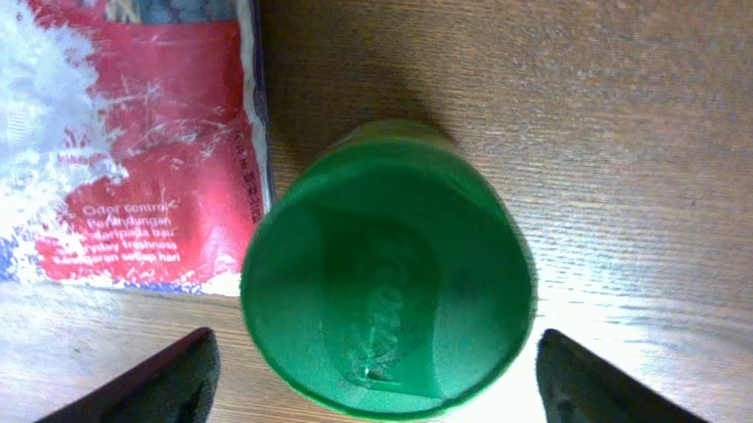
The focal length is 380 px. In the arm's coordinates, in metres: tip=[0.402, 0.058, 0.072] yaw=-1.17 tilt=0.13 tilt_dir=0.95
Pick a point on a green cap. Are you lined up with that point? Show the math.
Green cap: pixel (388, 299)
Where the gripper would land: (372, 350)
Gap right in the image ≈ 0.005 m
Gap up in the image ≈ 0.021 m
Image right, in the arm's axes = (cos(yaw), sin(yaw)) = (cos(-1.17), sin(-1.17)) = (0.390, -0.921)
Image up, in the arm's axes = (-sin(yaw), cos(yaw)) = (0.921, 0.390)
Move = gap right * image right + gap up * image up = 0.005 * (0.390, -0.921) + 0.021 * (0.921, 0.390) = (0.021, 0.004) m
Goal = tip + move = (0.402, 0.058) + (0.021, 0.004) = (0.423, 0.062) m
Distance to move = sqrt(0.021^2 + 0.004^2) = 0.021 m
Lined up (within 0.02 m)? 0.021 >= 0.02, so no
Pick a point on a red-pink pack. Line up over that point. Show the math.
Red-pink pack: pixel (130, 140)
Where the gripper would land: (372, 350)
Gap right in the image ≈ -0.065 m
Gap up in the image ≈ 0.048 m
Image right, in the arm's axes = (cos(yaw), sin(yaw)) = (cos(-1.17), sin(-1.17)) = (0.390, -0.921)
Image up, in the arm's axes = (-sin(yaw), cos(yaw)) = (0.921, 0.390)
Move = gap right * image right + gap up * image up = -0.065 * (0.390, -0.921) + 0.048 * (0.921, 0.390) = (0.019, 0.079) m
Goal = tip + move = (0.402, 0.058) + (0.019, 0.079) = (0.421, 0.137) m
Distance to move = sqrt(0.019^2 + 0.079^2) = 0.081 m
Already lined up (within 0.02 m)? 0.081 >= 0.02, so no
